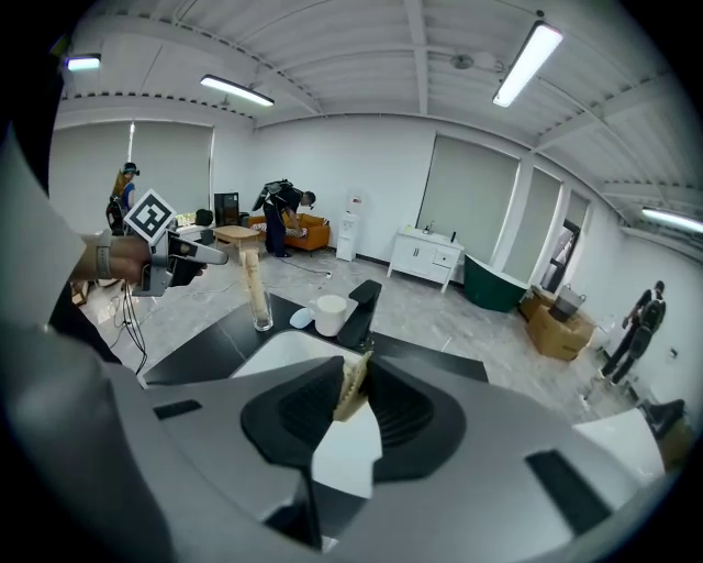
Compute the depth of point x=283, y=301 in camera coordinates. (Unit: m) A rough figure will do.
0.5

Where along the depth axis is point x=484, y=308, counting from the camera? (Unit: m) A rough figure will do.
2.2

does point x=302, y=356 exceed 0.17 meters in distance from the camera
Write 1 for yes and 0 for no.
1

